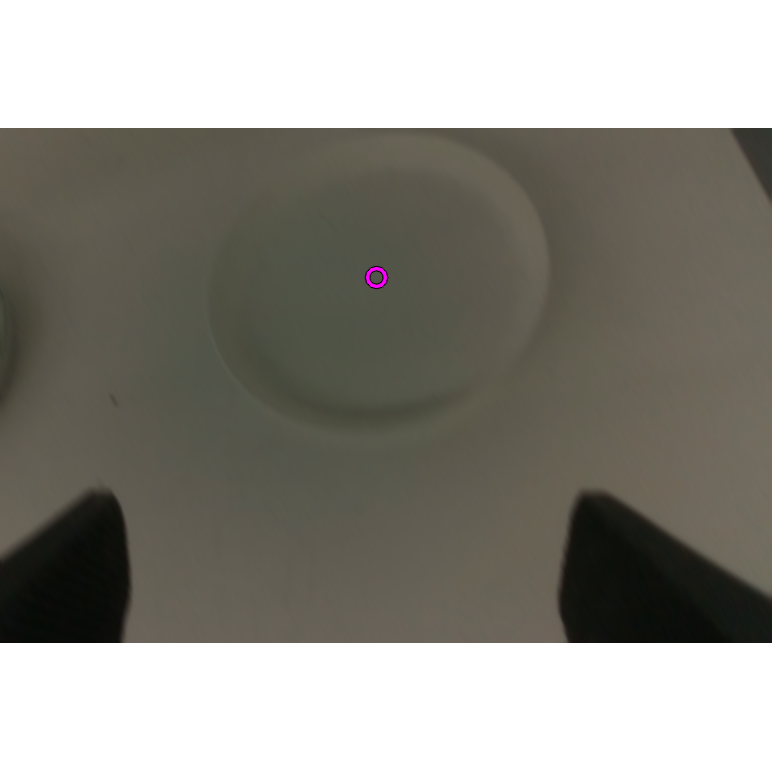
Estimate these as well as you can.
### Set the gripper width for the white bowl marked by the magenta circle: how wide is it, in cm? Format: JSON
{"answer_cm": 18}

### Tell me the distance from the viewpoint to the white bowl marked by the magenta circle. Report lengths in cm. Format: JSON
{"answer_cm": 41}

